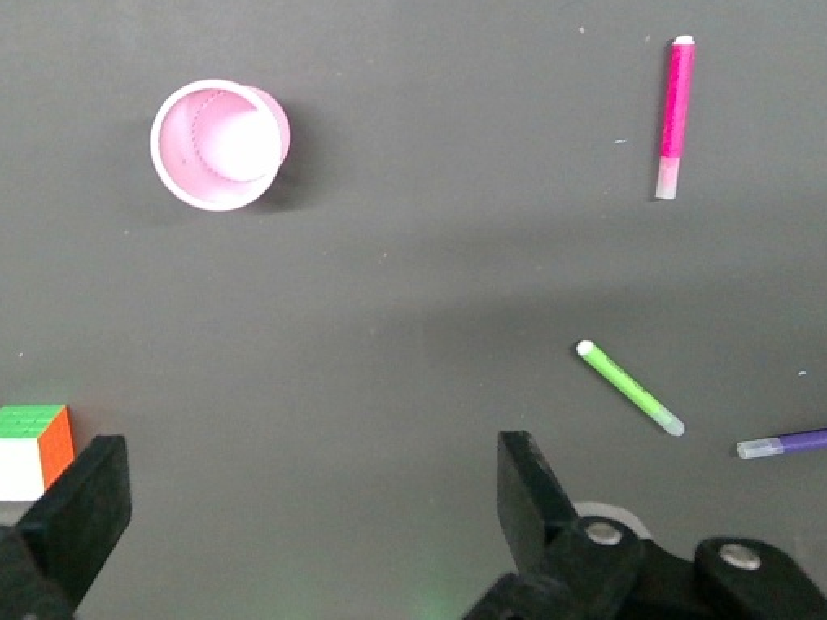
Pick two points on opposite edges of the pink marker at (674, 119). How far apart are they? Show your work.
Actual span ≈ 13.4 cm
Edges: (665, 199), (684, 36)
Span in pixels = √((684 − 665)² + (199 − 36)²) = 164 px
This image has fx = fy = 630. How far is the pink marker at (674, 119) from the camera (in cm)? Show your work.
Distance from the camera = focal length × actual span / span in pixels = 630 × 13.4 / 164 = 51.5 cm
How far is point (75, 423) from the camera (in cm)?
59.2
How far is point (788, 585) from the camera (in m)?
0.09
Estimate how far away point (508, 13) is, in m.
0.51
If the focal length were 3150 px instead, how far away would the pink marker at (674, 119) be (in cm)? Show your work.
Distance from the camera = focal length × actual span / span in pixels = 3150 × 13.4 / 164 = 257.4 cm
